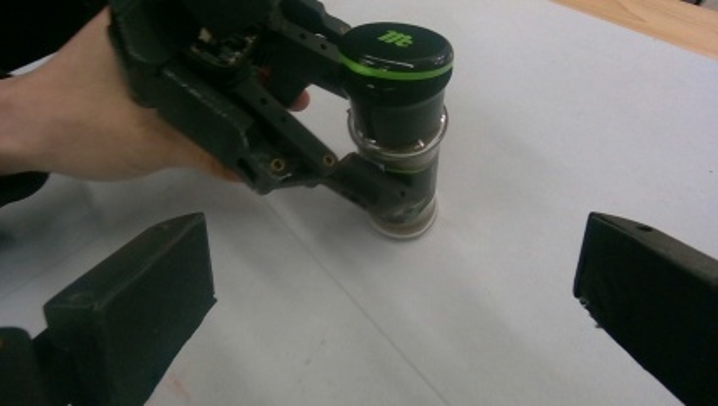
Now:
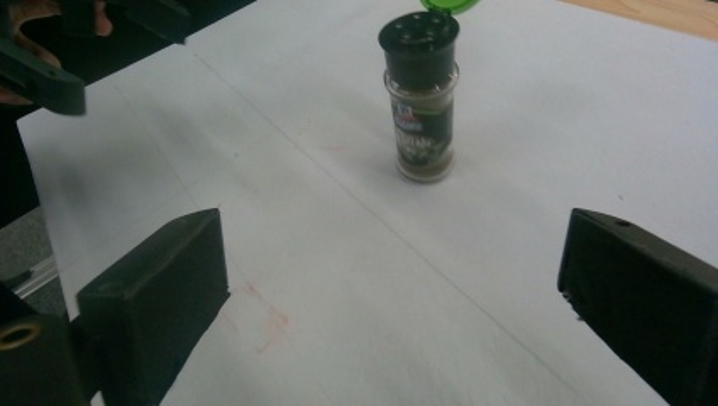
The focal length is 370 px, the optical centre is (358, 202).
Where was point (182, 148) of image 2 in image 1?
hidden
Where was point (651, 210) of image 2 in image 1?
hidden
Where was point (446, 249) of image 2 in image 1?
[425, 334]
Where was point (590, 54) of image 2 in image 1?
[594, 76]
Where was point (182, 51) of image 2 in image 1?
hidden
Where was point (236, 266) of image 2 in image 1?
hidden
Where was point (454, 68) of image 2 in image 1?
[441, 117]
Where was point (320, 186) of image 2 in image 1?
[273, 239]
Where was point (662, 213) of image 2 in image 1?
hidden
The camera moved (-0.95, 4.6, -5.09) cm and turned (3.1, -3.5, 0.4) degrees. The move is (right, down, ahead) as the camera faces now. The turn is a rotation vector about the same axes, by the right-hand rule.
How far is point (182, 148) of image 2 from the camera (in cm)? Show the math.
Same point in image 1: hidden, so can't triangulate
Depth ~ 32.9 cm
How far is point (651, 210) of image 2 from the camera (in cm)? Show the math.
Same point in image 1: hidden, so can't triangulate
Depth ~ 21.8 cm
